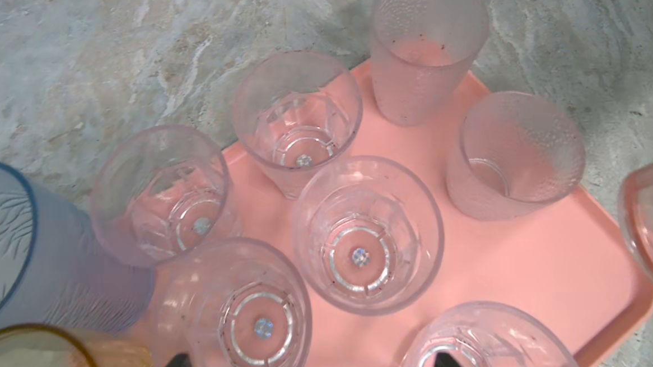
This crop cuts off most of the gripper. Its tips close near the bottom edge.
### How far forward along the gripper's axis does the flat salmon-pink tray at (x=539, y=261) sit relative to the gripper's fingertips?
15.5 centimeters

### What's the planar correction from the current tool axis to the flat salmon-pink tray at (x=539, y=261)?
17.0 centimeters right, 11.0 centimeters down

